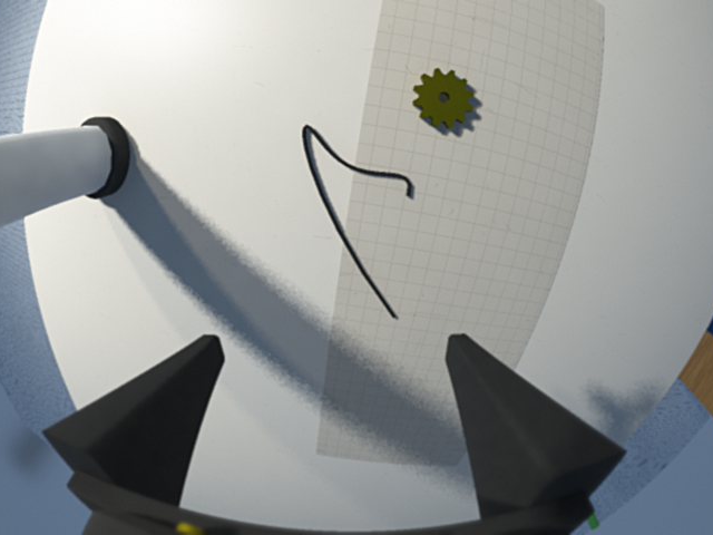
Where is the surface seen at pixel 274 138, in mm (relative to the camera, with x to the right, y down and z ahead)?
(-70, -109, 245)

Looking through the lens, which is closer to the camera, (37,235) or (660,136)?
(660,136)

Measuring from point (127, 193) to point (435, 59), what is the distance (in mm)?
327

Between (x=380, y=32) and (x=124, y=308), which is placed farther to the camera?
(x=124, y=308)

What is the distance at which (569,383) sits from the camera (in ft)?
1.086

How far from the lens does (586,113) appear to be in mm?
212

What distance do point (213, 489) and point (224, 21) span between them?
0.761 m

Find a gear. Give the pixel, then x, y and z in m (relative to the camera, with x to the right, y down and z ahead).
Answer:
(433, 103), at (0.061, -0.129, 0.219)

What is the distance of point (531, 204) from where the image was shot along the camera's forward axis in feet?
0.823

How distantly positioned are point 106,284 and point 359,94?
372 mm

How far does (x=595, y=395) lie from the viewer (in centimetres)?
34.0

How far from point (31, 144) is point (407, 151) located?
312mm

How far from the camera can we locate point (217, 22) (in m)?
0.204

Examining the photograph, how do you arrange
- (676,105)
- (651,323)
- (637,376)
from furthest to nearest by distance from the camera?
(637,376), (651,323), (676,105)

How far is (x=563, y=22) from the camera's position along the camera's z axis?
0.594 feet

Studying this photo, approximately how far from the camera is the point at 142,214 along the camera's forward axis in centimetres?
27.7

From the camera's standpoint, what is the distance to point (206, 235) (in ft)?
0.925

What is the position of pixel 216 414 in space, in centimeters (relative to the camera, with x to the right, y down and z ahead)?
(-19.8, 20.7, 38.2)
